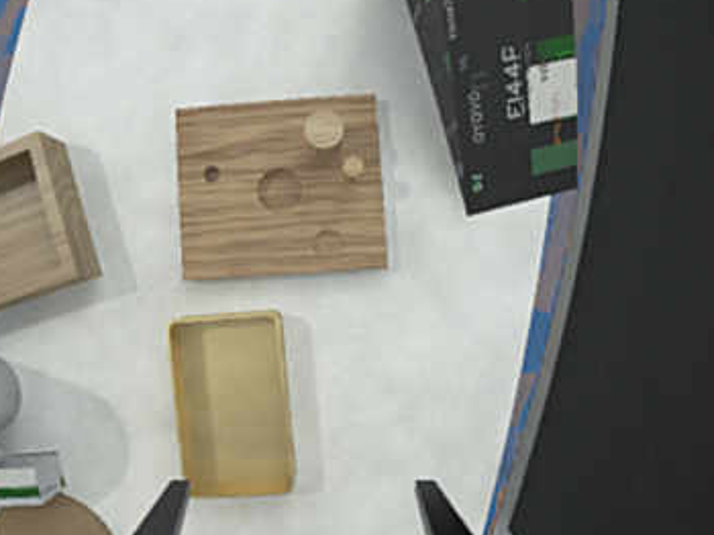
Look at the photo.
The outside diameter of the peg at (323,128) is 2 cm.
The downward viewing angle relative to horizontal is 88 degrees.
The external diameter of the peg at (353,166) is 1 cm.
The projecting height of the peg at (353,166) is 3 cm.
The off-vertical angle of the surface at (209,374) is 90 degrees.
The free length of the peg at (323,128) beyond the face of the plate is 3 cm.
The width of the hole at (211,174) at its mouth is 1 cm.
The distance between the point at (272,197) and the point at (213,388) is 11 cm.
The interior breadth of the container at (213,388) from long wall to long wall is 6 cm.
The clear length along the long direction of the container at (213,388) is 10 cm.
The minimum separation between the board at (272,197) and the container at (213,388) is 2 cm.
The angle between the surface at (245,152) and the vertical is 90 degrees.
